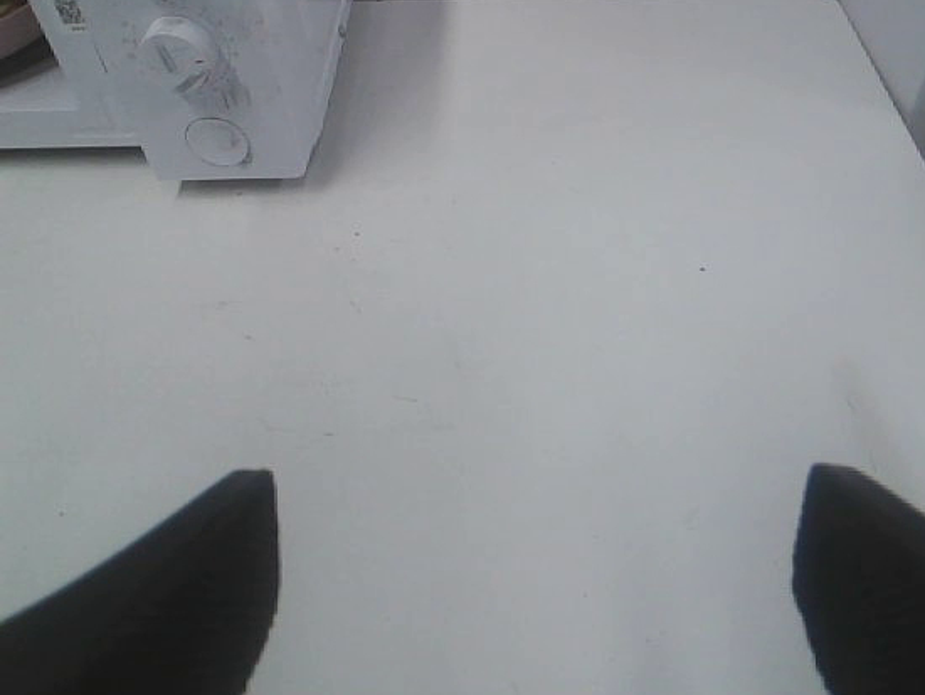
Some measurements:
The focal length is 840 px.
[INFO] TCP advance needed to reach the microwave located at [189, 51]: 36 centimetres
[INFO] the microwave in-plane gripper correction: 17 centimetres to the left / 4 centimetres up
